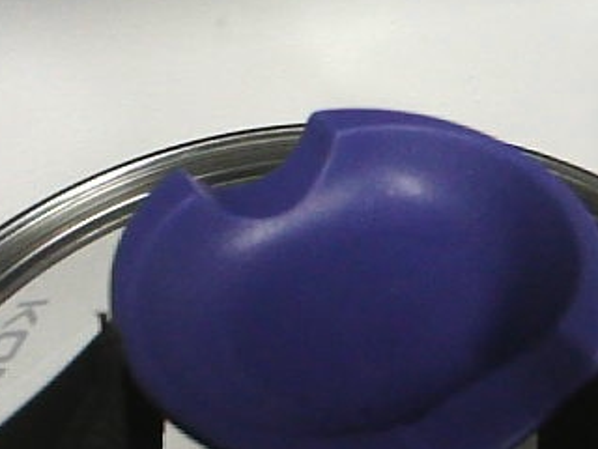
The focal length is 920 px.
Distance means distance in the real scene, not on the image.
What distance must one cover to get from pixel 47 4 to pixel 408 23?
131 mm

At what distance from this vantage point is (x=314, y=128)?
123 millimetres

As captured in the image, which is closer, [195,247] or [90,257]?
[195,247]

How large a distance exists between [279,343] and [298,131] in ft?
0.278

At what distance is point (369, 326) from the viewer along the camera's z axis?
0.364 feet

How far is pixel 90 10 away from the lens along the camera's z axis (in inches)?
11.63

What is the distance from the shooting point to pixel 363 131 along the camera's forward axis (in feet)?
0.396

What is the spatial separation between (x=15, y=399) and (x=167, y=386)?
0.304 ft

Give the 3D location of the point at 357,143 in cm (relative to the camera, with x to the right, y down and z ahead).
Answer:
(0.8, -1.1, 12.0)

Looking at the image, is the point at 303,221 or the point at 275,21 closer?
the point at 303,221

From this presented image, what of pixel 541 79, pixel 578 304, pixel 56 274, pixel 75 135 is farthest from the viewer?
pixel 541 79

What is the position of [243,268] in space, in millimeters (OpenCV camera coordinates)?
(-7, 5, 113)

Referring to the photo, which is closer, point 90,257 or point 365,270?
point 365,270

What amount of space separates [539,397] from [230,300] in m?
0.037

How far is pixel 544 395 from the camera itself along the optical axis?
9.7 centimetres

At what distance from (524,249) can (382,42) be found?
9.42 inches

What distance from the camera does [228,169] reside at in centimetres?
18.3

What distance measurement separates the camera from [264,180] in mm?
123

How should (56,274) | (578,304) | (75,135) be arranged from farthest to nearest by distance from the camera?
(75,135) → (56,274) → (578,304)

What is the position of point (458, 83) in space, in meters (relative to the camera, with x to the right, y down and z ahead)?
(0.064, -0.056, 0.364)

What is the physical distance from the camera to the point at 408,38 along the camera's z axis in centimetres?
34.4

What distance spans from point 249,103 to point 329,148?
0.718ft

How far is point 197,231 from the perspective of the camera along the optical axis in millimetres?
114
